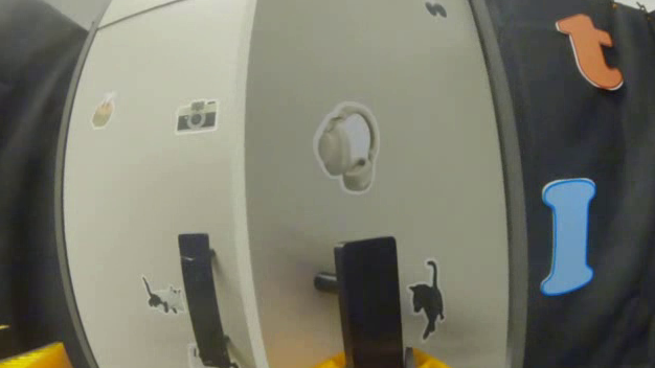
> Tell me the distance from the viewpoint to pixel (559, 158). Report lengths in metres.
Roughly 0.54 m.
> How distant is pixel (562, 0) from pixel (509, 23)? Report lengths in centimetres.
About 22 cm, straight-line.
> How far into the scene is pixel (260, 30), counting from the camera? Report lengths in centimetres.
It's roughly 14 cm from the lens.
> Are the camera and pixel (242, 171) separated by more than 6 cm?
yes
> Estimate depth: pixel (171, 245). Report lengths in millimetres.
Around 248 mm.
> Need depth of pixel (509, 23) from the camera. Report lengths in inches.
Close to 22 in.
